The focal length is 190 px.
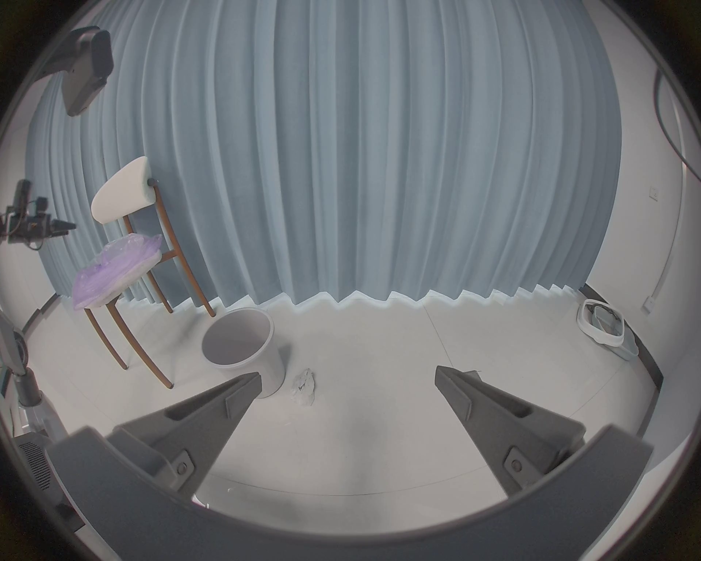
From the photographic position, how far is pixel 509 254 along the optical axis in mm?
739

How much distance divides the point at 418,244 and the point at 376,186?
0.294 meters

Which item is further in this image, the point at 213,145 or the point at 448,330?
the point at 448,330

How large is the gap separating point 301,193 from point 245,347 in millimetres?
606

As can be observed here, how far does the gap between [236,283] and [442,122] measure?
1112 mm

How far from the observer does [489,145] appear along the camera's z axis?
497 mm

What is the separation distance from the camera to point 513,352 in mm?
631

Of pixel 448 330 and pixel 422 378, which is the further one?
pixel 448 330

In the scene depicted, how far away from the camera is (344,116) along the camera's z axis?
496 millimetres

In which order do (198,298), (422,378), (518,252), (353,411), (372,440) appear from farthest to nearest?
(198,298) → (518,252) → (422,378) → (353,411) → (372,440)

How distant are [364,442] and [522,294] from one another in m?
1.213

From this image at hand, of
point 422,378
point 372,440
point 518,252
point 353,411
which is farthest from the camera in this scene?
point 518,252

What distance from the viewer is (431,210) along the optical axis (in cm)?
66.2

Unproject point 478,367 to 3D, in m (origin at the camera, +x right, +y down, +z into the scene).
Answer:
(0.494, 0.326, 0.602)

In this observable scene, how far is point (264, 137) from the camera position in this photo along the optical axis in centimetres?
51.9

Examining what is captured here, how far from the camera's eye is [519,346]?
64.9 centimetres

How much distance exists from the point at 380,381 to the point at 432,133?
0.865m

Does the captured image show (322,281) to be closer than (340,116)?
No

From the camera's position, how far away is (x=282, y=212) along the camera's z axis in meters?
0.651

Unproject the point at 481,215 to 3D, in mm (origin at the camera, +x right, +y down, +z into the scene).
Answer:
(534, -270, 651)

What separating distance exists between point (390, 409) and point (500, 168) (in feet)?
3.103

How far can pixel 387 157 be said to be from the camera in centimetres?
55.0

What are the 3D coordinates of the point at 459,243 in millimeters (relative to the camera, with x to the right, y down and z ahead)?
(474, -166, 737)
